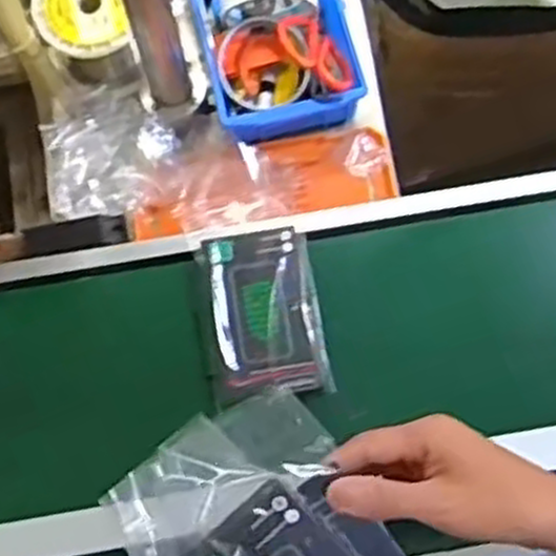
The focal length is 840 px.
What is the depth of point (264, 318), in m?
0.659
